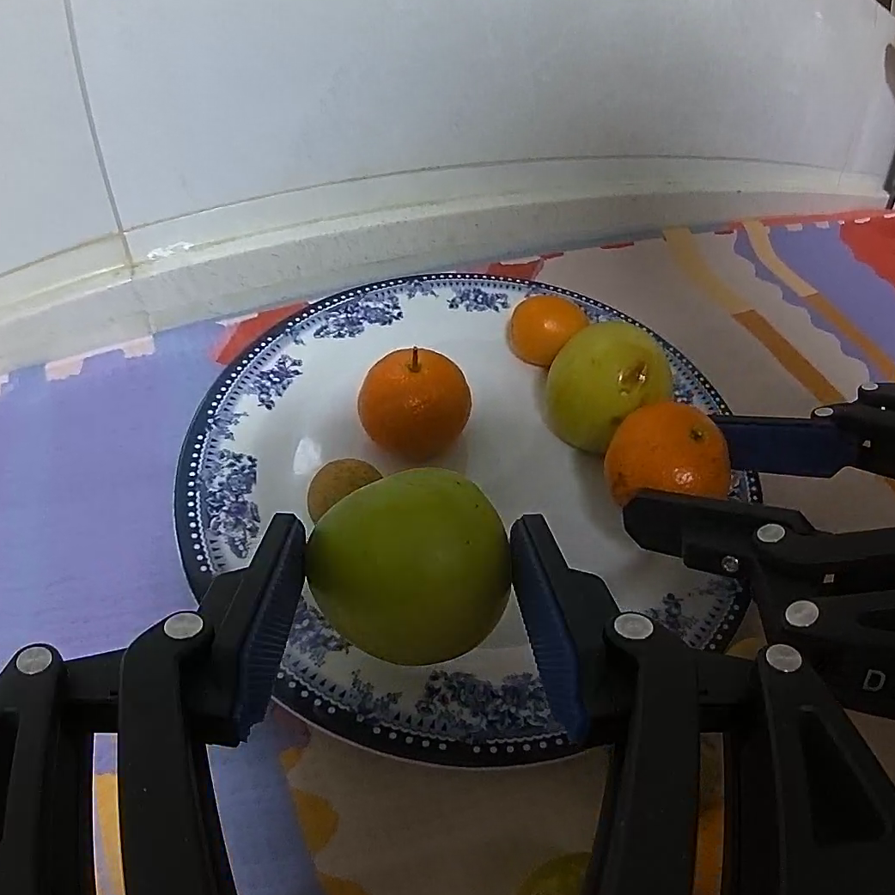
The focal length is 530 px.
the location of the large green fruit at column 405, row 562 relative to the blue-and-white plate at column 277, row 415, in camera left/right, up/down, forward/back: 5.2 centimeters to the right, 2.4 centimeters down and 10.7 centimeters back
Moving the large green fruit at column 405, row 562 over to the green apple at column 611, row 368 requires a horizontal shift in the frame to the right.
In this shot, the vertical image direction of the large green fruit at column 405, row 562 with respect to the green apple is down.
Pushing the green apple to the large green fruit at column 405, row 562 moves it, in depth from the camera, closer
